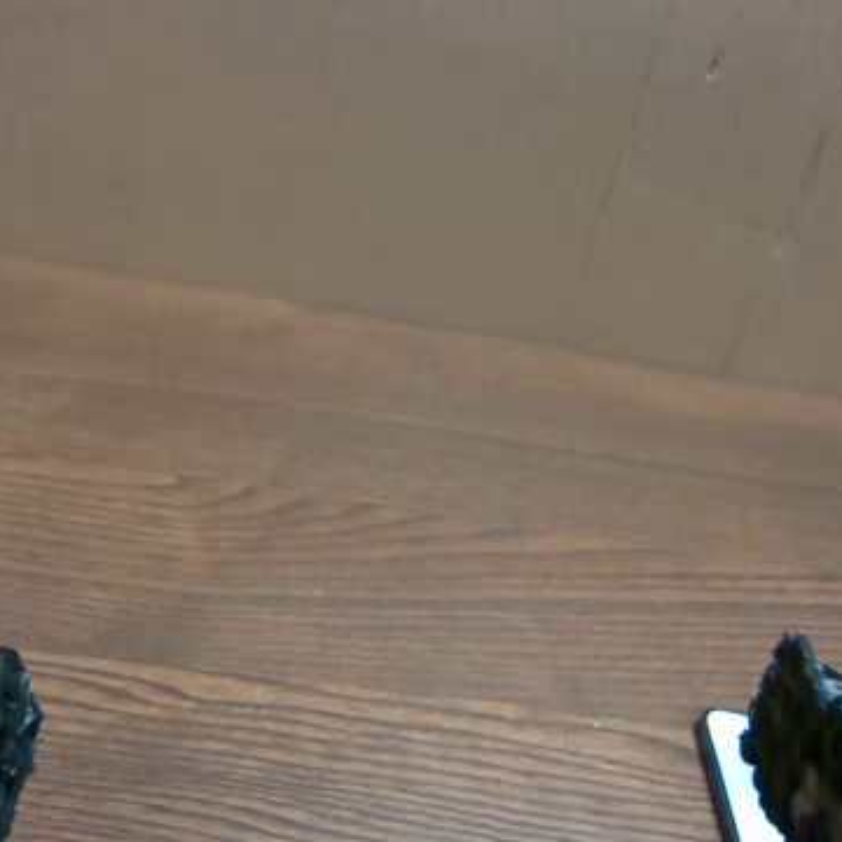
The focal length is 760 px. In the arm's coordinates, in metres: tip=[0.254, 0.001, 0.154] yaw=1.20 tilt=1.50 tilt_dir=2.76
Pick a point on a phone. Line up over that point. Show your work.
Phone: at (716, 721)
Spot straight below the gripper: below the picture
Error right in the picture ≈ 0.158 m
Error up in the picture ≈ 0.140 m
Picture right, in the arm's axes = (cos(yaw), sin(yaw)) = (cos(1.20), sin(1.20)) = (0.362, 0.932)
Picture up, in the arm's axes = (-sin(yaw), cos(yaw)) = (-0.932, 0.362)
Move = error right × picture right + error up × picture up = 0.158 × (0.362, 0.932) + 0.140 × (-0.932, 0.362) = (-0.073, 0.198) m
New position = tip + move = (0.254, 0.001) + (-0.073, 0.198) = (0.181, 0.199) m
Distance to move = √((-0.073)² + 0.198²) = 0.211 m
Lined up before moving (within 0.02 m)? 0.211 ≥ 0.02, so no
